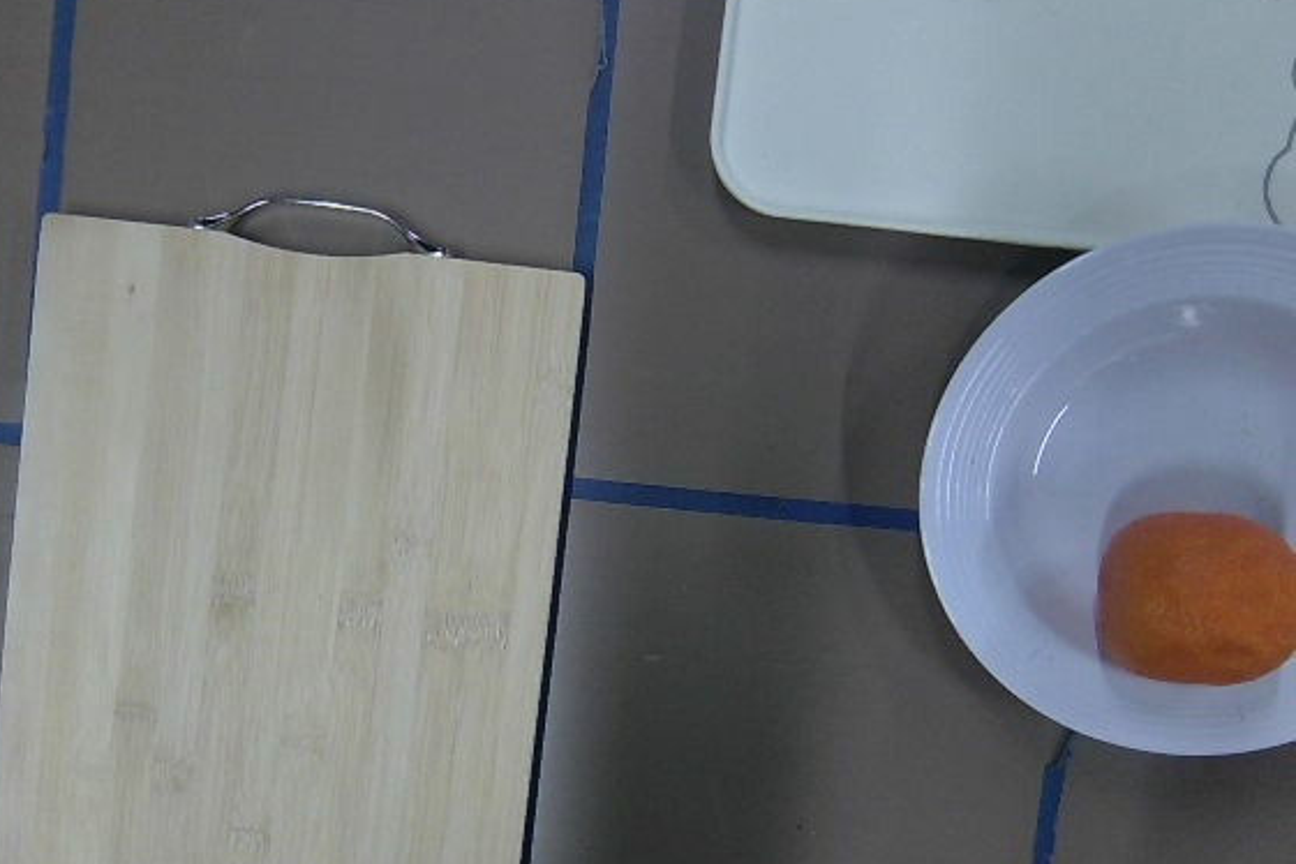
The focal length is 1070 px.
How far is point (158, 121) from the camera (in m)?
0.47
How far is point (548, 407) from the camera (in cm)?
46.8
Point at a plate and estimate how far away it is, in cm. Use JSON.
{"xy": [1128, 391], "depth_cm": 47.5}
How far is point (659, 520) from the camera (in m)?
0.48
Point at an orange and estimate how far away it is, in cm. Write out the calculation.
Position in the image: (1195, 601)
Edges: (1196, 514), (1196, 682)
Apparent size = 682 - 514 = 168 px
Physical size ~ 7.1 cm
Distance = focal length * physical size / apparent size = 1070 * 7.1 / 168 = 45.2 cm
